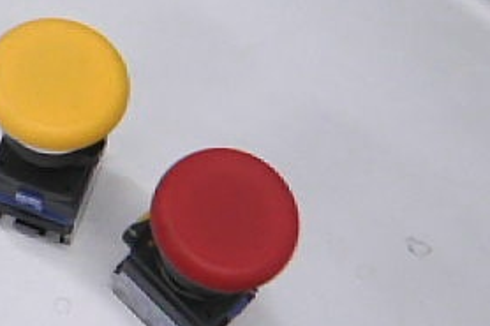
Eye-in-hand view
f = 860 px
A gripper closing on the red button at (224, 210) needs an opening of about 3.8 centimetres.
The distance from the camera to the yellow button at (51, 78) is 22.6 centimetres.
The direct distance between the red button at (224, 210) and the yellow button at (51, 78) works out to 5.7 centimetres.
